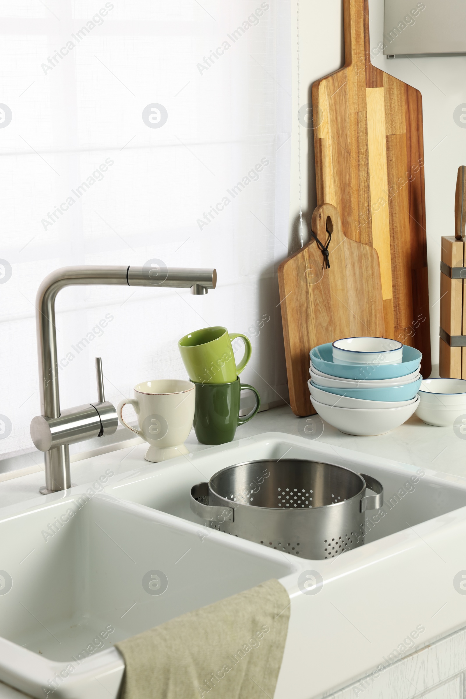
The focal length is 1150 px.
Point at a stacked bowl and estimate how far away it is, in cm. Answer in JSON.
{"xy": [365, 384], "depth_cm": 177.5}
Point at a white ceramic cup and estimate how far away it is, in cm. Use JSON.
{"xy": [163, 416], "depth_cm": 164.6}
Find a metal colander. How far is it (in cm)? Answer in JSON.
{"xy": [290, 505], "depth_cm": 163.4}
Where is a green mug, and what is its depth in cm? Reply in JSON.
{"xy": [212, 355], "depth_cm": 172.3}
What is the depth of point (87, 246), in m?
1.68
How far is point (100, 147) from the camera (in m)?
1.68
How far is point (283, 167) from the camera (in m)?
1.92
